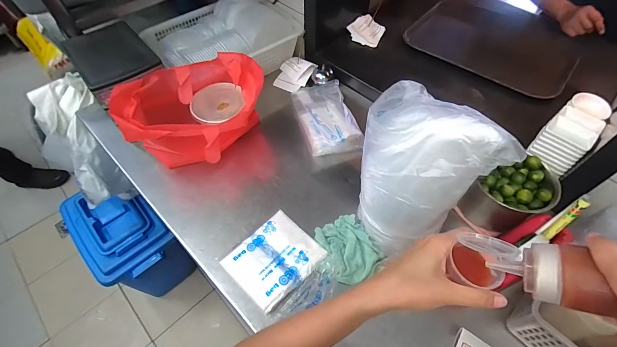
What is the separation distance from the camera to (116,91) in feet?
1.93

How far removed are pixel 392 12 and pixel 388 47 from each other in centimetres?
12.3

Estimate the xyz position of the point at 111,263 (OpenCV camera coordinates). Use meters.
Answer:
(-0.645, 0.294, 0.996)

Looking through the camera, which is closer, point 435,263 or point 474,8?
point 435,263

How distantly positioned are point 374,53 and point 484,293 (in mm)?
813

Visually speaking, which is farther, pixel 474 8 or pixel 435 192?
pixel 474 8

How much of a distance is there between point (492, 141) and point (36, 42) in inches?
62.38

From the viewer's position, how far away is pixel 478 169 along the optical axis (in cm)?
38.2

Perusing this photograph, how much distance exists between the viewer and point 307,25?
0.86 metres

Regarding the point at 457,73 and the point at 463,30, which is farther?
the point at 463,30

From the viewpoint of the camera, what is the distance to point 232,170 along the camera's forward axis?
717 mm

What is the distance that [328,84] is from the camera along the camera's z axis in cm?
81.4

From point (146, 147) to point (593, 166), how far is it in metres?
0.89

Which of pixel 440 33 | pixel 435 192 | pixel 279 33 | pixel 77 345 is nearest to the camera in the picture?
pixel 435 192

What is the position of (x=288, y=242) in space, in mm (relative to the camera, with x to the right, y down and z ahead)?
(-40, 134, 596)

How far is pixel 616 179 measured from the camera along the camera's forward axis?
1.738 ft

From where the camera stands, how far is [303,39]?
2.917 ft

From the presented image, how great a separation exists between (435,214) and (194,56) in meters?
0.67

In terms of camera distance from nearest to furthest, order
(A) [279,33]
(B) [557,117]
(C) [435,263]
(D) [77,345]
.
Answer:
(C) [435,263] < (B) [557,117] < (A) [279,33] < (D) [77,345]

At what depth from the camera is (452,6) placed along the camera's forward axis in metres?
1.03

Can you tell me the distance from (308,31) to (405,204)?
2.062 ft

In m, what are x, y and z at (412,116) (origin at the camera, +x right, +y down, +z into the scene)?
(0.144, -0.078, 0.419)

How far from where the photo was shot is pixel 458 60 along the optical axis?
3.009 ft
